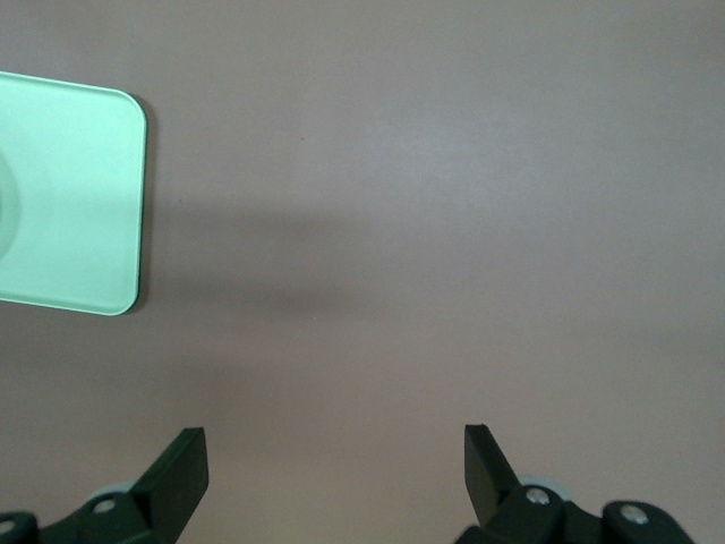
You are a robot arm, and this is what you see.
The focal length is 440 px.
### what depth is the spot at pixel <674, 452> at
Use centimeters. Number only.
57

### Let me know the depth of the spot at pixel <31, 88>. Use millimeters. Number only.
493

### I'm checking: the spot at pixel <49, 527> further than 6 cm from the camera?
Yes

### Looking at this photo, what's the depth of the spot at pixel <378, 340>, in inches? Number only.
22

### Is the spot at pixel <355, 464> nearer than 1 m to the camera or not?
Yes

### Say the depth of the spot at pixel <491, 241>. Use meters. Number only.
0.52

